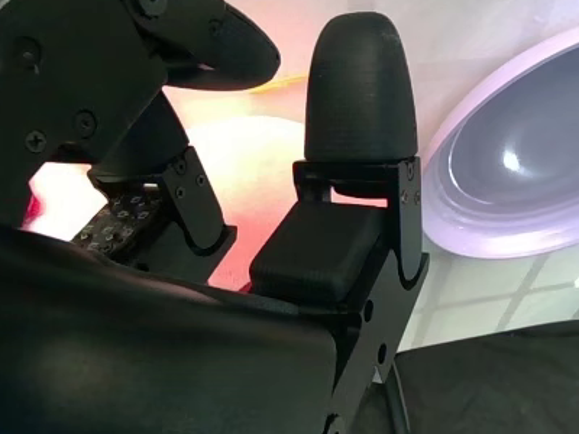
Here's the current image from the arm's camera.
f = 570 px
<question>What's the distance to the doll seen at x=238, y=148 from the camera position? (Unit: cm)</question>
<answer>About 29.1 centimeters</answer>
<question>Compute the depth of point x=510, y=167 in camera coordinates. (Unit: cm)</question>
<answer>About 33.7 centimeters</answer>
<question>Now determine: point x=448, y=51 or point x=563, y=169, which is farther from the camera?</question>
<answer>Point x=563, y=169</answer>
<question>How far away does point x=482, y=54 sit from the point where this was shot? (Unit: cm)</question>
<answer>About 27.1 centimeters</answer>
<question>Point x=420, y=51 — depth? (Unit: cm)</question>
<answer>About 26.4 centimeters</answer>
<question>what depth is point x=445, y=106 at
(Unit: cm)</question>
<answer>About 29.8 centimeters</answer>
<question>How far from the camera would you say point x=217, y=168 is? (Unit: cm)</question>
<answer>About 29.9 centimeters</answer>
